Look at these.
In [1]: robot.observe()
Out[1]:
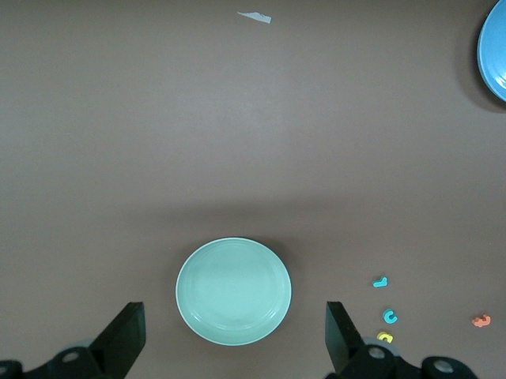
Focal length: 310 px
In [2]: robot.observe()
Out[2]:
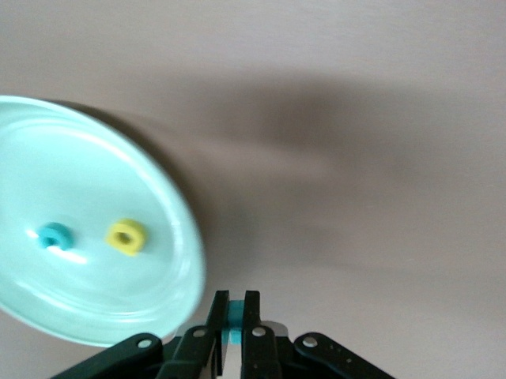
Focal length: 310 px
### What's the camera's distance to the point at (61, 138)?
About 19.6 centimetres.

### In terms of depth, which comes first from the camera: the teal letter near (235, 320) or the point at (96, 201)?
The teal letter near (235, 320).

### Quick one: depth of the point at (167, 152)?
About 19.3 centimetres.

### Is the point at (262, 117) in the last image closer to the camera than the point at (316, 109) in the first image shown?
Yes.

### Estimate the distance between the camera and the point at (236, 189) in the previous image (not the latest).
About 52.4 centimetres.

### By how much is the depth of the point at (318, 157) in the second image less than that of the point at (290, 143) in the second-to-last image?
33.6 centimetres.

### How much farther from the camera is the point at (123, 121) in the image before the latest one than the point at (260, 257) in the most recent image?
28.3 centimetres.

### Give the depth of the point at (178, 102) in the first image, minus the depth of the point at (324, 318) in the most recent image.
26.4 centimetres.

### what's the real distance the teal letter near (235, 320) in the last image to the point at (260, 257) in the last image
About 8.3 centimetres.

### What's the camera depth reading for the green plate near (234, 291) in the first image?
About 54.7 centimetres.

